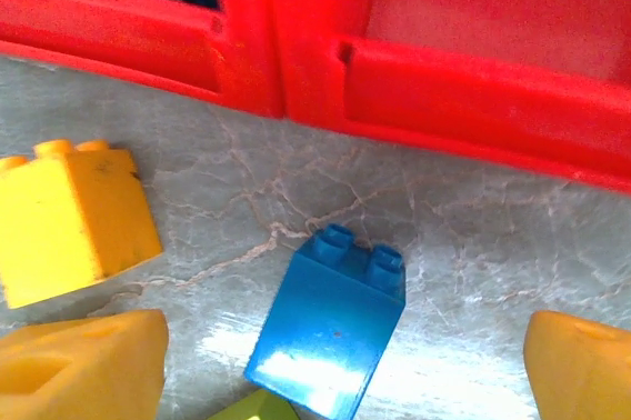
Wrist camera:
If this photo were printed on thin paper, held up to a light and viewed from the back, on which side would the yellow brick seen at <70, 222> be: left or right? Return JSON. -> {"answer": "right"}
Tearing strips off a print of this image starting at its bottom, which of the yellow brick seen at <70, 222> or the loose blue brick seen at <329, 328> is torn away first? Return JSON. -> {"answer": "the loose blue brick"}
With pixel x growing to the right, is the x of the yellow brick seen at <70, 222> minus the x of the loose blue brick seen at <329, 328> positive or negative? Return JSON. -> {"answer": "negative"}
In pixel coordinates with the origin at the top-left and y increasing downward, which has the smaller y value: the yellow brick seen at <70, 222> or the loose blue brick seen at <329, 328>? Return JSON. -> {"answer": "the yellow brick"}
